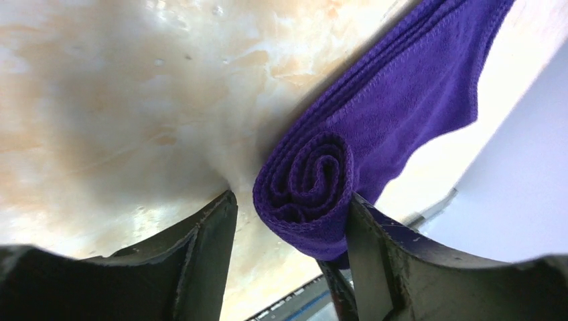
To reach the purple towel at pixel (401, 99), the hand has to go right.
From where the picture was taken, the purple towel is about 177 mm away.
